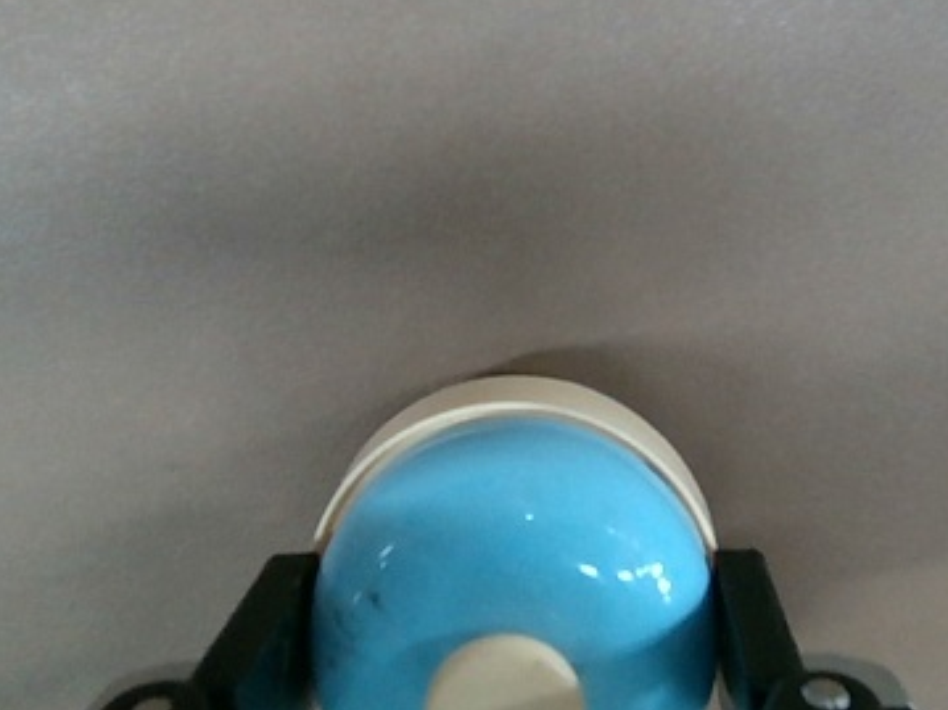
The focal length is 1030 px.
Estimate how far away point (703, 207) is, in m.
0.165
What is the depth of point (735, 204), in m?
0.165
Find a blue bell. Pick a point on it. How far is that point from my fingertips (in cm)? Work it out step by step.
Where the fingertips would meet: at (514, 595), depth ≈ 16.4 cm
Blue bell: at (510, 650), depth ≈ 12.0 cm
Forward = object depth − fingertip depth = 12.0 − 16.4 = -4.4 cm
Right of the fingertips ≈ 0.2 cm
Down from the fingertips ≈ -0.9 cm
Distance = √(forward² + right² + down²) = √((-4.4)² + 0.2² + (-0.9)²) = 4.5 cm
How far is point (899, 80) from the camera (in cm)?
16.0
